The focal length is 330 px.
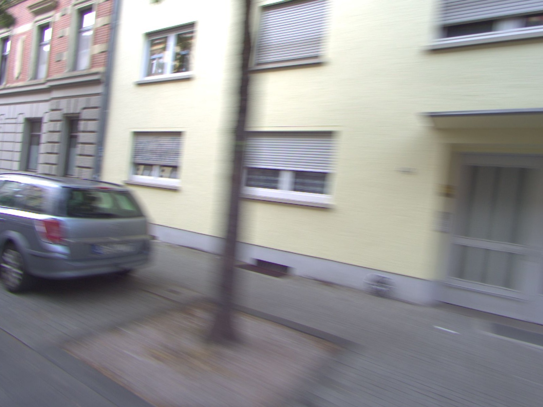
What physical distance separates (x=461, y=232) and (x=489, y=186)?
0.86 metres

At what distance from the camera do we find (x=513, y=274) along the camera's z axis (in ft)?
17.4

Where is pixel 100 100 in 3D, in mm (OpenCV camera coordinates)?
(-5374, -3122, 10746)

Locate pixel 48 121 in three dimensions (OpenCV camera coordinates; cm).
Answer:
(-804, -284, 1237)

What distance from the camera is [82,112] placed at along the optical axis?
36.5 feet

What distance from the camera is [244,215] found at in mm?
3226

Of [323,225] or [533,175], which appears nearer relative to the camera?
[533,175]

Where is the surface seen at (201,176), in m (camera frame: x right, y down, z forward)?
(-1.76, -0.64, 8.43)

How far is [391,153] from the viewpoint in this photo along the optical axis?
6.00 meters

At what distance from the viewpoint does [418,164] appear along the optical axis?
575 centimetres

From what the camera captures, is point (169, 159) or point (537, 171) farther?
point (169, 159)

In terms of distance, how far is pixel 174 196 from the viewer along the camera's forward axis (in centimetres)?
891

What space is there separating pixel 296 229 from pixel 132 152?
594cm

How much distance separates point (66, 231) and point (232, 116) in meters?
2.54

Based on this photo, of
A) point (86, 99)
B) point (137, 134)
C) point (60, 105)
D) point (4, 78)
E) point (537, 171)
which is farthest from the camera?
point (4, 78)

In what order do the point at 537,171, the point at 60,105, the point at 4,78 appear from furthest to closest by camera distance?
1. the point at 4,78
2. the point at 60,105
3. the point at 537,171

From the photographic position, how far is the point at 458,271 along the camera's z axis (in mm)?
5699

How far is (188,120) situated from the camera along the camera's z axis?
28.7 ft

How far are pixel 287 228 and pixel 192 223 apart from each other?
2759 mm

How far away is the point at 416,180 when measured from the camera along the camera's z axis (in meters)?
5.75

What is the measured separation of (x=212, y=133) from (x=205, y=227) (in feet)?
7.35

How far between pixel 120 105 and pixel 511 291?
1074 cm

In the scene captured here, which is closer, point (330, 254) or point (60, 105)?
point (330, 254)
